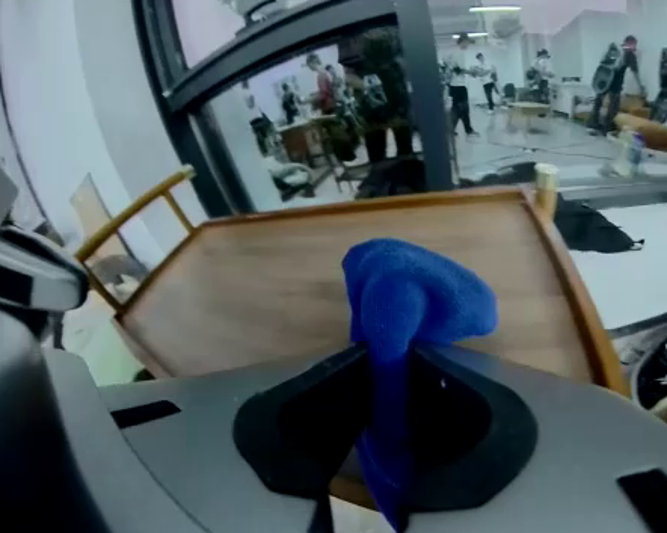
Find the distance between the surface at (292, 242) and the camera.
Relative to the camera, the surface at (292, 242) sits at a depth of 12.8 inches.
What's the range from the camera to the surface at (245, 357)?
The distance between the lens and the surface at (245, 357) is 8.3 inches.
Could you work out the distance between the surface at (193, 302) and the surface at (230, 304)?
The distance separating the surface at (193, 302) and the surface at (230, 304) is roughly 3.2 inches.
Any idea how far the surface at (245, 357) is from the surface at (249, 203)?
The actual distance between the surface at (245, 357) and the surface at (249, 203) is close to 42.1 inches.
Please report the distance between the lens and the surface at (193, 302).
The camera sees the surface at (193, 302) at a depth of 12.5 inches.
At what distance from the camera does the surface at (288, 337) appear?
The photo places the surface at (288, 337) at a depth of 8.2 inches.
farther from camera: the surface at (282, 286) or the surface at (249, 203)?
Of the surface at (282, 286) and the surface at (249, 203), the one sitting further away is the surface at (249, 203).
Say the depth of the surface at (230, 304).
The estimated depth of the surface at (230, 304) from the camera is 11.1 inches.
